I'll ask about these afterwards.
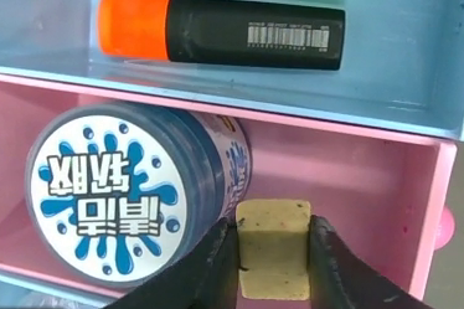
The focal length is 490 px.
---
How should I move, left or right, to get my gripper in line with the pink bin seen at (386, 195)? right
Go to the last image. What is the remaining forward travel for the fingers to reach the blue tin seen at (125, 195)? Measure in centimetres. 1.3
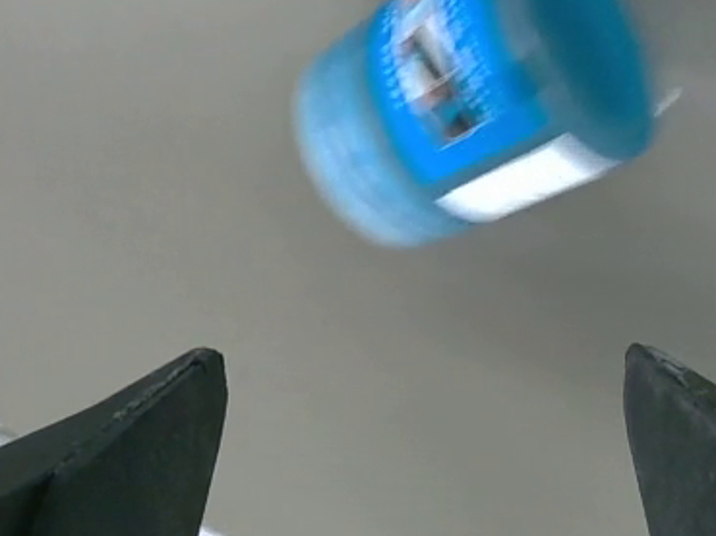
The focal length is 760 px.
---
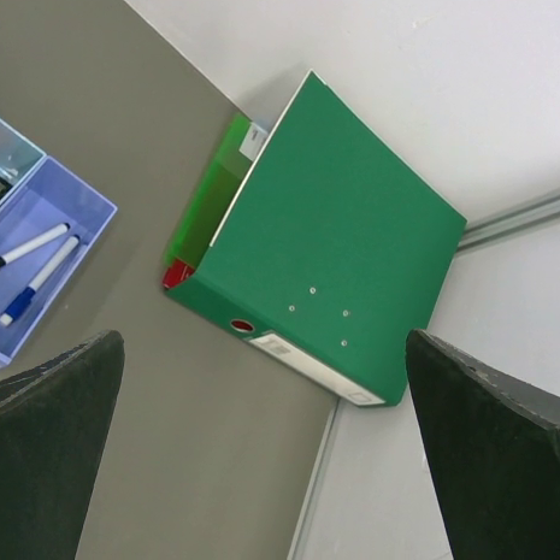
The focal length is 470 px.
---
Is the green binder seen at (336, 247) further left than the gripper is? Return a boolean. False
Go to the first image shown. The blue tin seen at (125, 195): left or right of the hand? left
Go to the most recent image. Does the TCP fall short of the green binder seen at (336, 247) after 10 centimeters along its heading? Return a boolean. True
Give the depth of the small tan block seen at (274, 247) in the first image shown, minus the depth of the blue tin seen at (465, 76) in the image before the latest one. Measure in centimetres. -2.9
